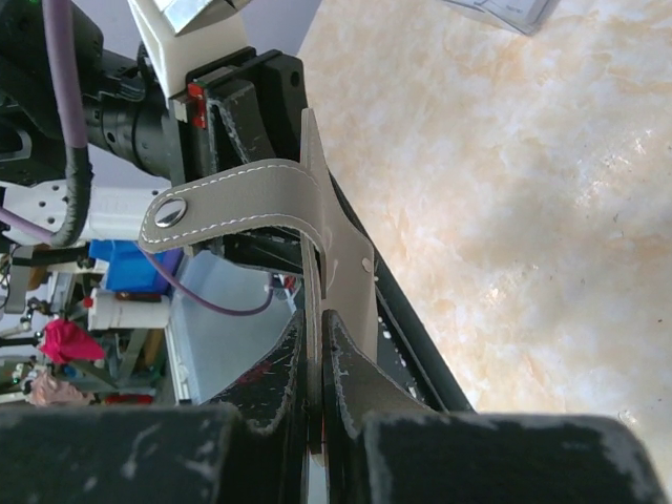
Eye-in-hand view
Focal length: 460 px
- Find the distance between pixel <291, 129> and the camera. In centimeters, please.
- Looks like 23.2 cm.
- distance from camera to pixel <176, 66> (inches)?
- It's roughly 7.6 in from the lens.
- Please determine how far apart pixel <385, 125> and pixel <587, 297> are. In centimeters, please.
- Roughly 28.1 cm in a straight line.
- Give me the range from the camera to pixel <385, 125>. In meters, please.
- 0.499 m or so.
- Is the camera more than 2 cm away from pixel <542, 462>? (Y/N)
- Y
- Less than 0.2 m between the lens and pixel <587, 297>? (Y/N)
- N
